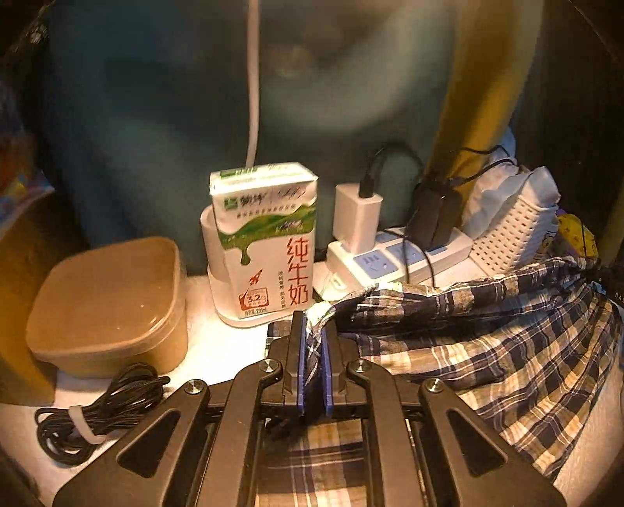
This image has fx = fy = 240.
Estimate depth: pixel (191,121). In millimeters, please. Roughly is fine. Approx. 139 millimetres
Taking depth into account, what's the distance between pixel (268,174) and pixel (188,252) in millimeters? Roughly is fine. Approx. 127 millimetres
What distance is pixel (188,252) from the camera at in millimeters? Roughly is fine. Approx. 219 millimetres
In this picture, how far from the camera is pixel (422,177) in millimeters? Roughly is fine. Approx. 213 millimetres
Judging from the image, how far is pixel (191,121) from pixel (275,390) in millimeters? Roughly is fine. Approx. 175 millimetres
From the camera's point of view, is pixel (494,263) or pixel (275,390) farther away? Pixel (494,263)
